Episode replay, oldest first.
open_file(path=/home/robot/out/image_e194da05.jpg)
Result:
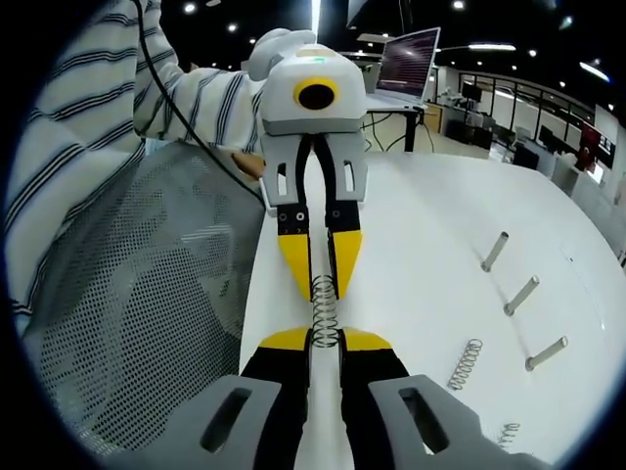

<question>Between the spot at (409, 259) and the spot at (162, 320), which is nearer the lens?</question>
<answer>spot at (162, 320)</answer>
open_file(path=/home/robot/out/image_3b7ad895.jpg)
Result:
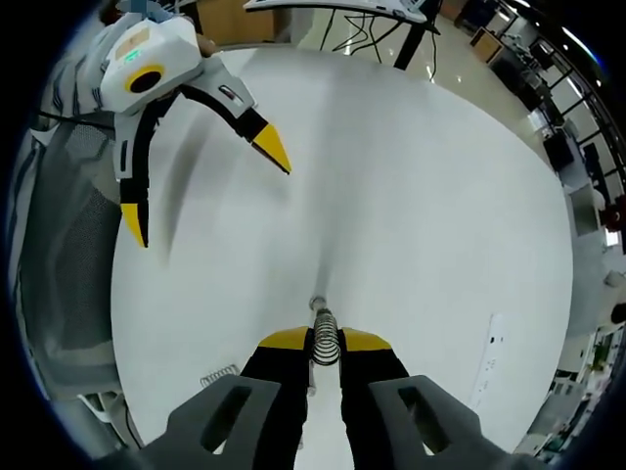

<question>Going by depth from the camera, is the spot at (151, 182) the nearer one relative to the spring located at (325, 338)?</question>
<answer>no</answer>
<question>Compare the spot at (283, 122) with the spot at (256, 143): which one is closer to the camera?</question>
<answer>spot at (256, 143)</answer>
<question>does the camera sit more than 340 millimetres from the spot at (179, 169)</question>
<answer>no</answer>
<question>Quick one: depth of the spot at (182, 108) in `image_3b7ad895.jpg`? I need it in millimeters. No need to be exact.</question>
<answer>227</answer>
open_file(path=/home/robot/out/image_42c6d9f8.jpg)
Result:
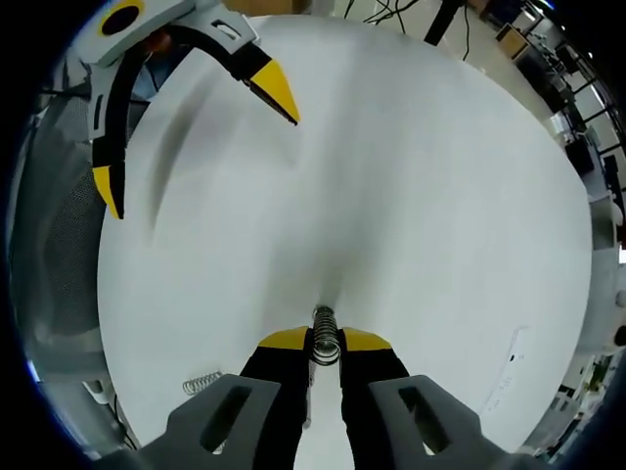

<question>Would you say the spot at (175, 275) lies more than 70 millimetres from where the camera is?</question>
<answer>yes</answer>
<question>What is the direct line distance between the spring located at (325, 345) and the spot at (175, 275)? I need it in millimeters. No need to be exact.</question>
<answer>146</answer>
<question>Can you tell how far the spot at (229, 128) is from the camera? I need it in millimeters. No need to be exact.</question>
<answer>167</answer>
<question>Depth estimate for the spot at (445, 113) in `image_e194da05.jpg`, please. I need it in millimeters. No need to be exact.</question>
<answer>3580</answer>
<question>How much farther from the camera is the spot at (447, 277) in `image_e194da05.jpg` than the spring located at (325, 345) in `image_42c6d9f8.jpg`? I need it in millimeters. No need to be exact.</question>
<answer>108</answer>
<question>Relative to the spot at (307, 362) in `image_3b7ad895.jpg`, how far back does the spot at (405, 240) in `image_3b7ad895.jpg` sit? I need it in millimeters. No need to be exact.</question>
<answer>149</answer>
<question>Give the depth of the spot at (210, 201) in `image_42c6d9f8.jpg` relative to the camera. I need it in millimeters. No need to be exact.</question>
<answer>160</answer>
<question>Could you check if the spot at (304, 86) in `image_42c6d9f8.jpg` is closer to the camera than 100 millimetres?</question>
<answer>no</answer>
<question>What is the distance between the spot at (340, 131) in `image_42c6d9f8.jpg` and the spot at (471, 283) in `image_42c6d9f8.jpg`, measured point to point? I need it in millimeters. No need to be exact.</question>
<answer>197</answer>
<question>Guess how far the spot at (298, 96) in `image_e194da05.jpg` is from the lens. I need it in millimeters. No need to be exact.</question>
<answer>105</answer>
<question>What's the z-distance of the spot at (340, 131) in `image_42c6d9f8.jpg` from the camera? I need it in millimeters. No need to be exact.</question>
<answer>172</answer>
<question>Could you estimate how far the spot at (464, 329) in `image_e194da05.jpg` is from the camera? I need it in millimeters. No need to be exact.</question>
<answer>157</answer>
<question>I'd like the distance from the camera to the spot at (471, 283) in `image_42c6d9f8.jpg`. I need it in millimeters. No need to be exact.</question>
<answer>167</answer>
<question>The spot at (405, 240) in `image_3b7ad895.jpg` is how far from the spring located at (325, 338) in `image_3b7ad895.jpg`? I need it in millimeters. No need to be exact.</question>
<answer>162</answer>
